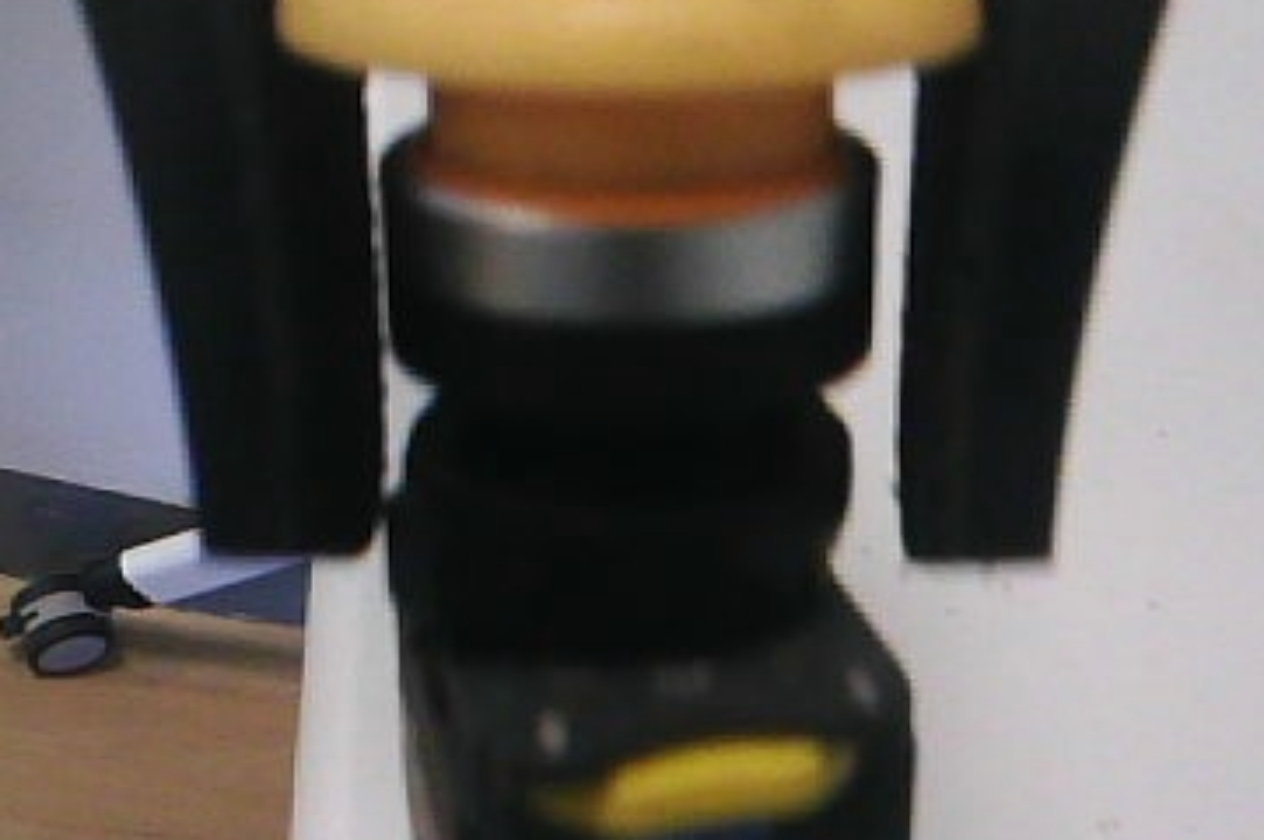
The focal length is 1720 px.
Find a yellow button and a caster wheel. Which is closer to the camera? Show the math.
Yellow button: pixel (723, 782), depth: about 9.8 cm
Caster wheel: pixel (54, 624), depth: about 121.6 cm
Compare the depths: 9.8 < 121.6
Answer: yellow button
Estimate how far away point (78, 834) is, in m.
1.197
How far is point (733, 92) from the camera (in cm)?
8.5
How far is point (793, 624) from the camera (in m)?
0.100
